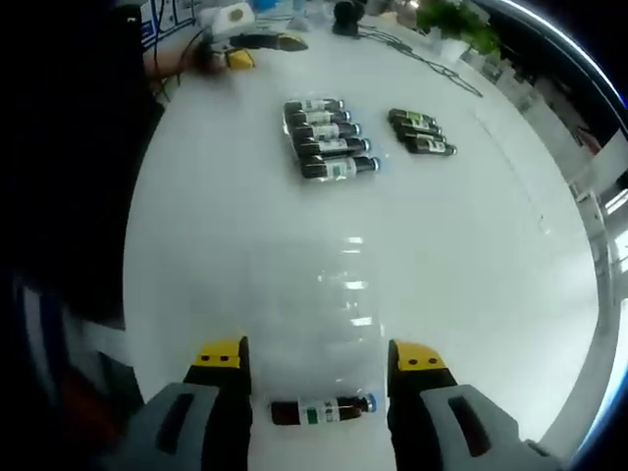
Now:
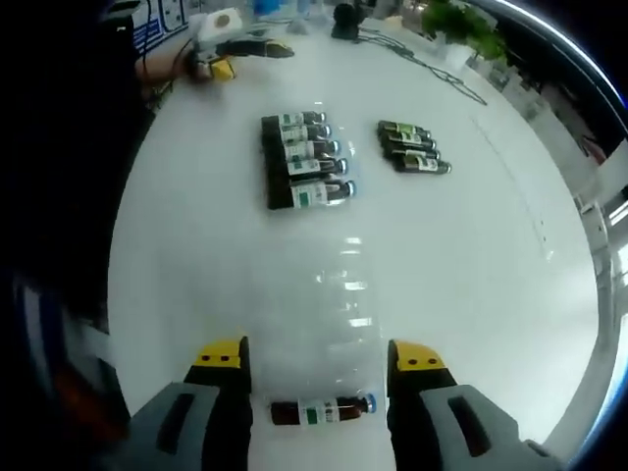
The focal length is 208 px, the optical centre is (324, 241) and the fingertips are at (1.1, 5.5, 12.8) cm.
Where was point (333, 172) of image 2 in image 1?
[358, 149]
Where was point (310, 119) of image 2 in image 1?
[330, 105]
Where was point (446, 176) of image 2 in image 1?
[452, 157]
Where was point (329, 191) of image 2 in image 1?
[358, 165]
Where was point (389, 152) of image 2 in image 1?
[401, 135]
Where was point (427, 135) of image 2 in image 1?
[432, 122]
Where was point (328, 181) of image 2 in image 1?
[355, 156]
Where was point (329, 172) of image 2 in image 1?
[355, 149]
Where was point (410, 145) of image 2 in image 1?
[420, 130]
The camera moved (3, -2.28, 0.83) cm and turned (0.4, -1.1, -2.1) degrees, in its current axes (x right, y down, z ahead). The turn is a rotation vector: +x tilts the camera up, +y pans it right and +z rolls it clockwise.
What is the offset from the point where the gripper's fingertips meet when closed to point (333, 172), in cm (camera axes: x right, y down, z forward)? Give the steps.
Match in image 1: (358, 149)
Lens distortion: too large to triangulate
Depth by eye ≈ 16.6 cm
Right of the camera ≈ 0.7 cm
Down from the camera ≈ -5.8 cm
Offset = (right, down, depth) - fingertips = (0.7, -5.8, 16.6) - (1.1, 5.5, 12.8) = (-0.4, -11.3, 3.8) cm
Between the fingers? no
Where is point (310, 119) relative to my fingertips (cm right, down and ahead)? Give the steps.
Match in image 1: (330, 105)
Lens distortion: too large to triangulate
Depth by eye ≈ 18.5 cm
Right of the camera ≈ -1.5 cm
Down from the camera ≈ -12.5 cm
Offset = (right, down, depth) - fingertips = (-1.5, -12.5, 18.5) - (1.1, 5.5, 12.8) = (-2.6, -18.0, 5.7) cm
Between the fingers? no
